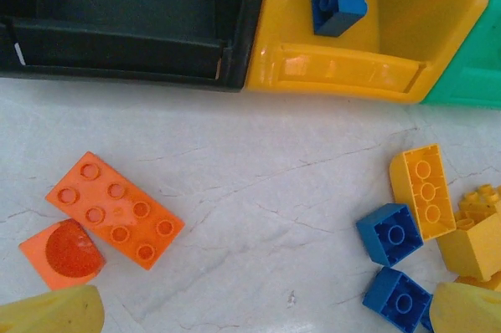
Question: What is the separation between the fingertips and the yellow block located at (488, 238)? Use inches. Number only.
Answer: 8.3

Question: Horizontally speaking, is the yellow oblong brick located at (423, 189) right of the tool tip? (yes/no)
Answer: yes

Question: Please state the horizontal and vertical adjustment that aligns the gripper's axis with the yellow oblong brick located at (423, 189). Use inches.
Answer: 4.5 to the right; 1.5 down

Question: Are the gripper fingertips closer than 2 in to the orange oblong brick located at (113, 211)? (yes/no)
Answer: no

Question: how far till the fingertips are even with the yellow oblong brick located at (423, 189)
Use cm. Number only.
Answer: 13.9

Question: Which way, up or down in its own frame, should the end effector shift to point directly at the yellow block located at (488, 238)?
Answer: down

